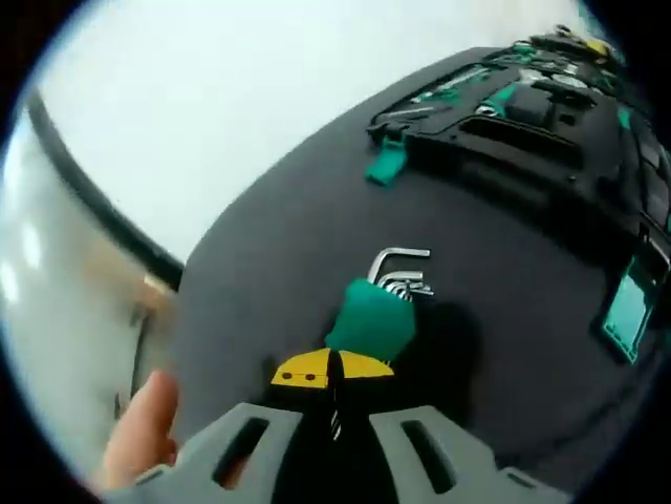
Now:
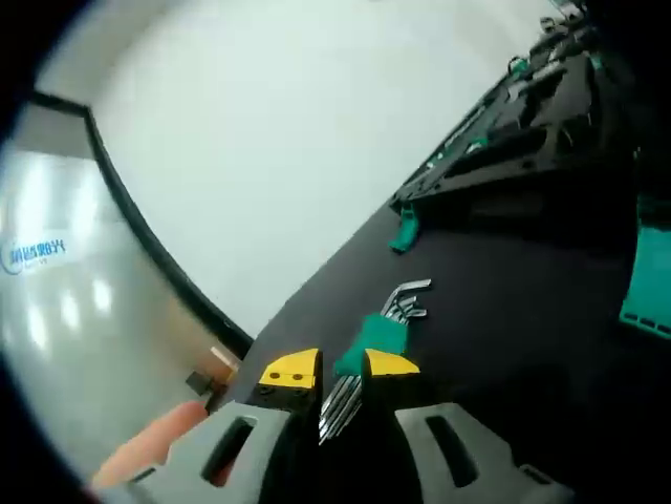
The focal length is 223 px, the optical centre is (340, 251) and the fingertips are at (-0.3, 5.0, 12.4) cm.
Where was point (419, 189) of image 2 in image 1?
[419, 126]
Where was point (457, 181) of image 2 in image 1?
[477, 142]
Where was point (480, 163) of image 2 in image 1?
[499, 135]
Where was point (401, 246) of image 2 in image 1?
[383, 178]
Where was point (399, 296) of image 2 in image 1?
[388, 257]
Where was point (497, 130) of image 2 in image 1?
[517, 111]
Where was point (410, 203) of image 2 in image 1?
[403, 135]
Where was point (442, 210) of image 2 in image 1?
[438, 155]
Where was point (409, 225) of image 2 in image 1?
[393, 157]
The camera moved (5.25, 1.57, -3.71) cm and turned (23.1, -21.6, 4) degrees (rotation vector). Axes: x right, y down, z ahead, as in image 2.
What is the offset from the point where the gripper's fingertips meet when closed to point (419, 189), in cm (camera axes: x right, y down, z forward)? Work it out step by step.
In image 1: (419, 126)
Lens distortion: large, but it has little effect on this depth
With the camera's turn undone = (419, 126) rotated by (-23.1, 21.6, -4) degrees = (505, 205)
Shift in x = 505 - 419 = 86 px
Pixels from centre = 505 - 340 = 165 px
Depth = (focal length * move right - pixels from centre * move ahead) / shift = (223 * 5.25 - 165 * (-3.71)) / 86 = (1170.75 - (-612.15)) / 86 = 1782.9 / 86 = 20.7 cm
Right of the camera ~ 8.0 cm
Down from the camera ~ -6.3 cm
From the fingertips = (right, down, depth) - fingertips = (8.0, -6.3, 20.7) - (-0.3, 5.0, 12.4) = (8.3, -11.3, 8.3) cm
Between the fingers? no
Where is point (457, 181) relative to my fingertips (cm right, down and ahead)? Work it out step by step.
In image 1: (477, 142)
Lens distortion: too large to triangulate
Depth by eye ~ 13.6 cm
Right of the camera ~ 8.3 cm
Down from the camera ~ -5.0 cm
From the fingertips = (right, down, depth) - fingertips = (8.3, -5.0, 13.6) - (-0.3, 5.0, 12.4) = (8.6, -10.0, 1.2) cm
Between the fingers? no
